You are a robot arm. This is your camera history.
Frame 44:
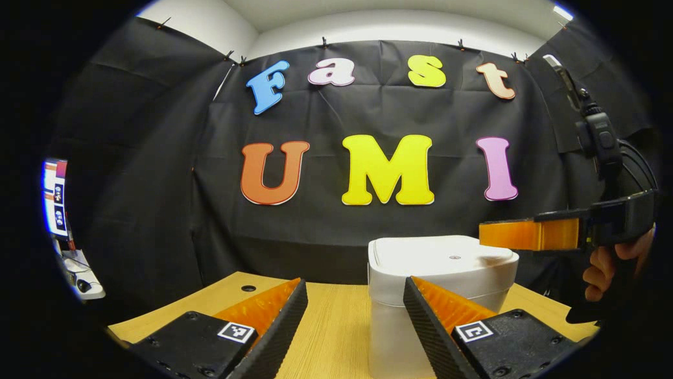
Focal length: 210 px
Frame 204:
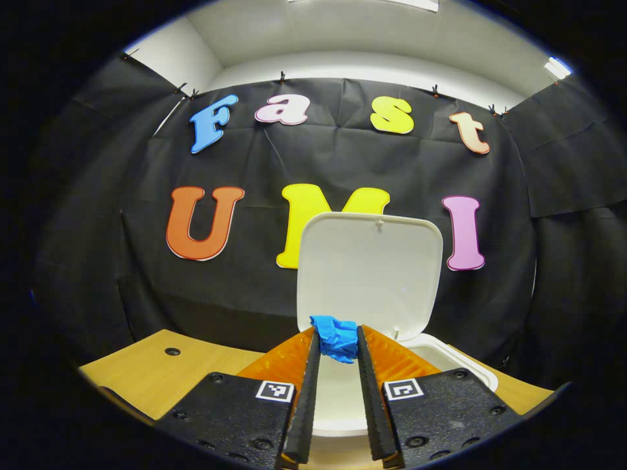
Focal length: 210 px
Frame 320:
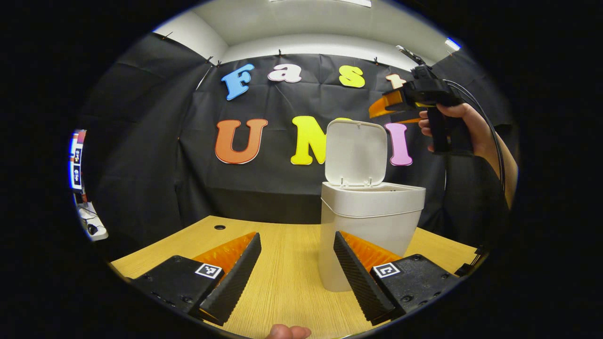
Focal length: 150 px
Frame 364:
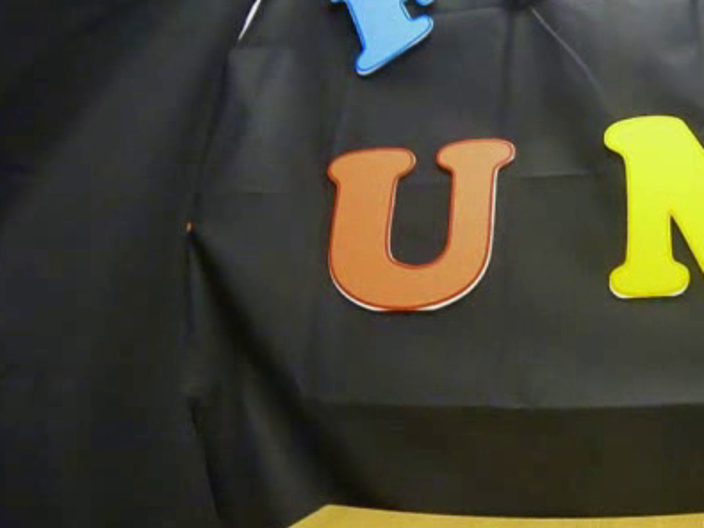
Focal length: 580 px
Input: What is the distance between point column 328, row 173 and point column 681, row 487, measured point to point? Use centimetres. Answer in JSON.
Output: {"value_cm": 77.1}
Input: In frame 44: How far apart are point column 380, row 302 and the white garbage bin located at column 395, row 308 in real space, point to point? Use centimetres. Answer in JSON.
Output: {"value_cm": 1.7}
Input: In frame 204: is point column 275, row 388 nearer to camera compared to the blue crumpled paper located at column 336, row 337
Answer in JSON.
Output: {"value": true}
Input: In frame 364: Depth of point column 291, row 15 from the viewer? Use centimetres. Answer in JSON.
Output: {"value_cm": 109.4}
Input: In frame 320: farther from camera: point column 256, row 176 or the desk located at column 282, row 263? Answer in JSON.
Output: {"value": "point column 256, row 176"}
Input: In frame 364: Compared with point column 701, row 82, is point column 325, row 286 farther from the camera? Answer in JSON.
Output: {"value": true}
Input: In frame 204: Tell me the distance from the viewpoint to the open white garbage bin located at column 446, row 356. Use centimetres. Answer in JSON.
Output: {"value_cm": 15.9}
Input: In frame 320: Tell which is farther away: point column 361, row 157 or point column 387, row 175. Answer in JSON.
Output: {"value": "point column 387, row 175"}
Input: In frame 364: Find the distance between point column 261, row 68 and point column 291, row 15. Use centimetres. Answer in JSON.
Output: {"value_cm": 15.5}
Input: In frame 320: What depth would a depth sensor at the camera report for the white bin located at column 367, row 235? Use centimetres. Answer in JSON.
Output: {"value_cm": 20.2}
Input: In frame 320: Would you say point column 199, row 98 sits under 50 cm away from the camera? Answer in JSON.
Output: {"value": false}
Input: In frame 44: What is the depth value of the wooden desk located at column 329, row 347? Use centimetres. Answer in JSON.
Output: {"value_cm": 32.3}
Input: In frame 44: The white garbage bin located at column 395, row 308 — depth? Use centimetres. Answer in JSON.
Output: {"value_cm": 17.6}
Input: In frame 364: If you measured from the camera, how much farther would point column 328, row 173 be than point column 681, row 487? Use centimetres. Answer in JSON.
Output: {"value_cm": 36.1}
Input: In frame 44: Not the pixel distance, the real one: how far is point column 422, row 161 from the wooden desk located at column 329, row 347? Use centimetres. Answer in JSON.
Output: {"value_cm": 71.8}
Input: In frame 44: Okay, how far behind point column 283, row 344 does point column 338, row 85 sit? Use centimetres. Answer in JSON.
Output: {"value_cm": 74.4}
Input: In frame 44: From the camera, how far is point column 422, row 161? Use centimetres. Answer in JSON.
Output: {"value_cm": 70.8}
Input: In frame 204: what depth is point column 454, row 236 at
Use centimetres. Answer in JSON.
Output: {"value_cm": 58.0}
